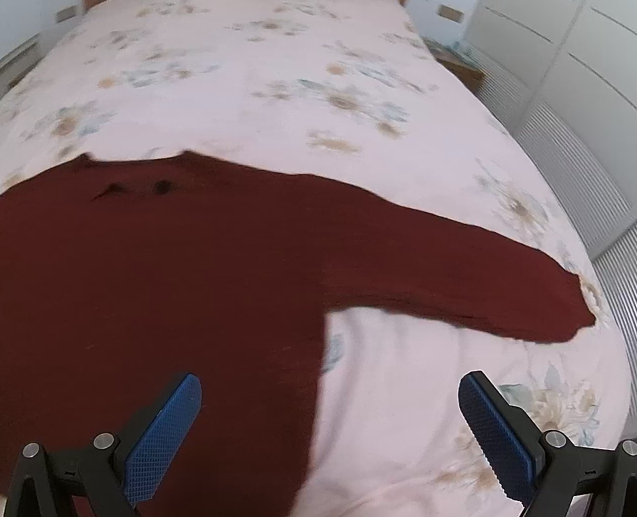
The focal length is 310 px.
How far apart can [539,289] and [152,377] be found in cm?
46.6

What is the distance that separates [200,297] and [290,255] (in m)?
0.096

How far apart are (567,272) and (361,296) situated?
0.373m

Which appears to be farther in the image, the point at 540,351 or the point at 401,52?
the point at 401,52

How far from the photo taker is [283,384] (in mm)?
235

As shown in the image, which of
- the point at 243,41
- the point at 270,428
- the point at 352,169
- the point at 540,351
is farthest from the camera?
the point at 243,41

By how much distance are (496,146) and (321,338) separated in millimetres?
580

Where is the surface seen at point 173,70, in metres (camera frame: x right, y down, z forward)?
(-0.333, -0.436, 0.552)

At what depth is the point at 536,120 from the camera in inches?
42.57

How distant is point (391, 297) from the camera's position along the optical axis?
298 millimetres

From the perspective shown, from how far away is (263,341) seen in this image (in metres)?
0.254

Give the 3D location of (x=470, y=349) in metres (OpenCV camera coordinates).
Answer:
(0.160, 0.094, 0.287)

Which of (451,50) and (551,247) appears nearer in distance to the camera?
(551,247)

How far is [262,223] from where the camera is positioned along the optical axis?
31.6cm

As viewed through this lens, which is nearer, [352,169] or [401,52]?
[352,169]

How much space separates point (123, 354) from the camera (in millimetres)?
230

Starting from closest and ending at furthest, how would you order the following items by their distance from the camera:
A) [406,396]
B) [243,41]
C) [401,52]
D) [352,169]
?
[406,396]
[352,169]
[243,41]
[401,52]

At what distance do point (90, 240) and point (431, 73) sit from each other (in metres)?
0.937

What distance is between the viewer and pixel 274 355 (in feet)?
0.816

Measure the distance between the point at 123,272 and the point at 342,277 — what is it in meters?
0.225

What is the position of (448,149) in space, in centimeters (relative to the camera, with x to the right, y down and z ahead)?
(22.8, -19.8, 49.3)

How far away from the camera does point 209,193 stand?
1.094 feet

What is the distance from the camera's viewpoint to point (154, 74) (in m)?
0.537
